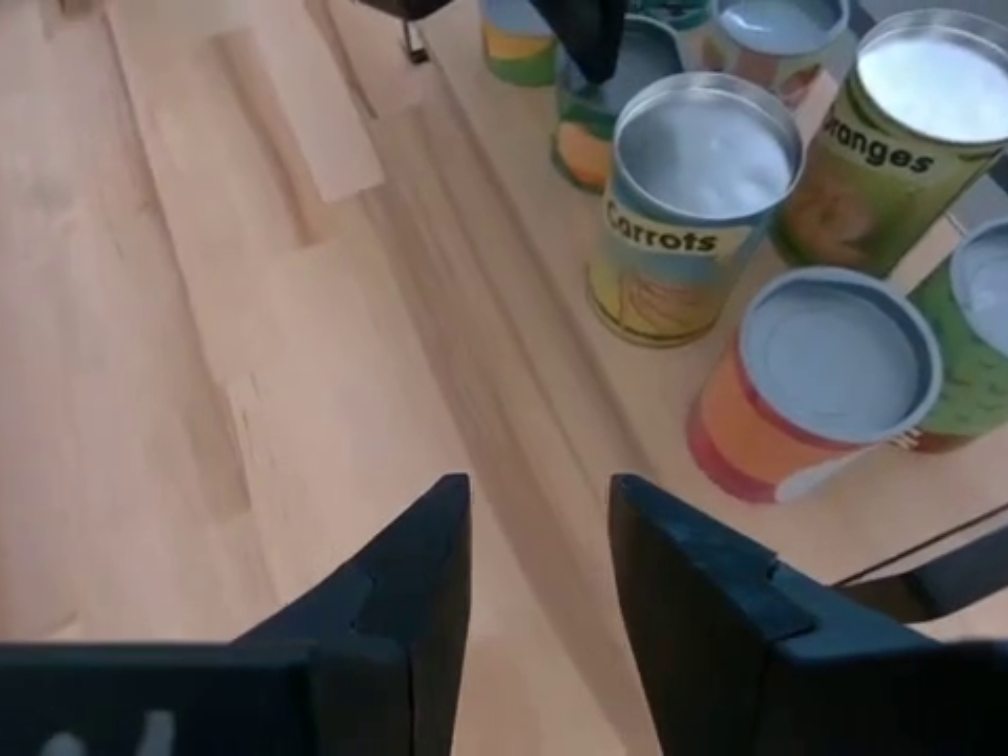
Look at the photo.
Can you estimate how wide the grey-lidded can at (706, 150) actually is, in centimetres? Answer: Looks like 6.1 cm.
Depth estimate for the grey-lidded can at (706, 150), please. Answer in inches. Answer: I'd say 9.9 in.
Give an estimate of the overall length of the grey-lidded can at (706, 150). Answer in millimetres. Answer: 114 mm.
